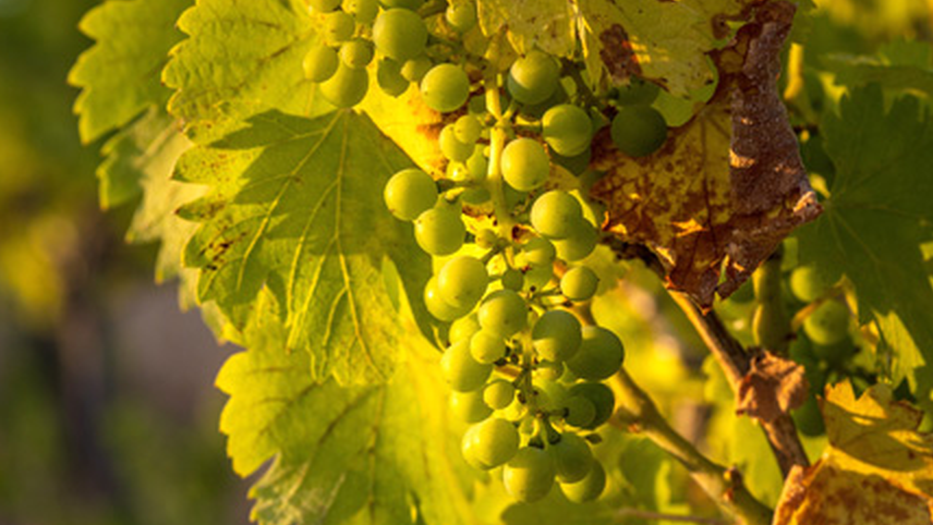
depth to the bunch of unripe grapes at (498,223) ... 352 mm
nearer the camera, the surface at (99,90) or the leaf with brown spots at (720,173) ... the leaf with brown spots at (720,173)
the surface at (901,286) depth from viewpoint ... 408 mm
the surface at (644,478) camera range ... 490 mm
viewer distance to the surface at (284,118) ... 373 mm
